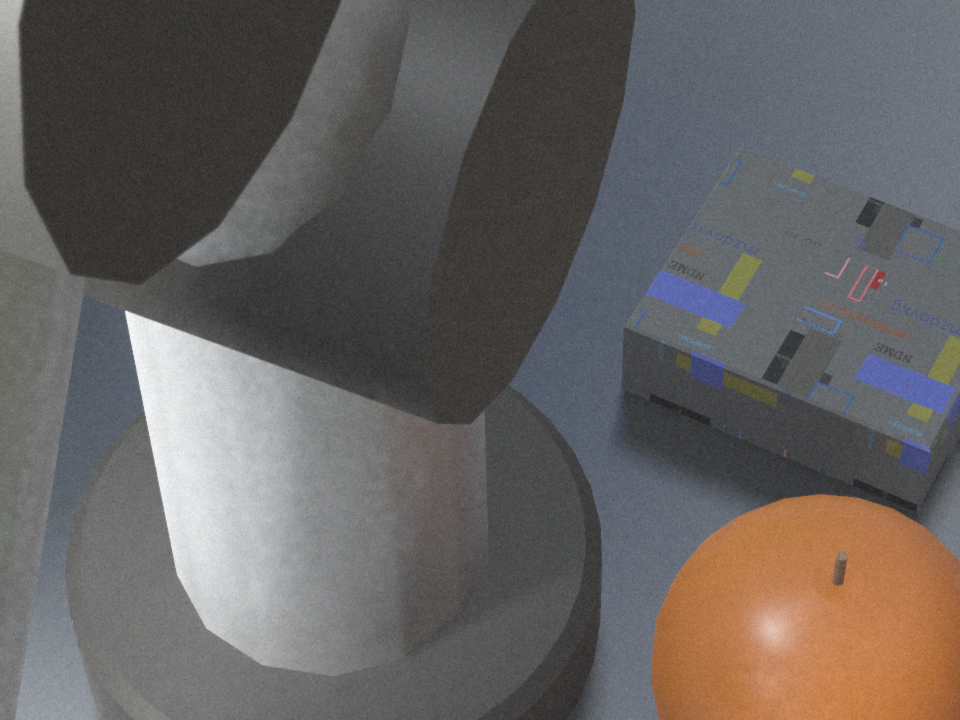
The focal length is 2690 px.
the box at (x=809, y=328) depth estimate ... 692 millimeters
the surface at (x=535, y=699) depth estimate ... 624 millimeters
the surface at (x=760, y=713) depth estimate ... 587 millimeters
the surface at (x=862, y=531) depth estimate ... 603 millimeters
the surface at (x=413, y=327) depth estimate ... 478 millimeters
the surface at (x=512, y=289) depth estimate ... 520 millimeters
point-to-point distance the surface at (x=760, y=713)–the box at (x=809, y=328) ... 137 millimeters
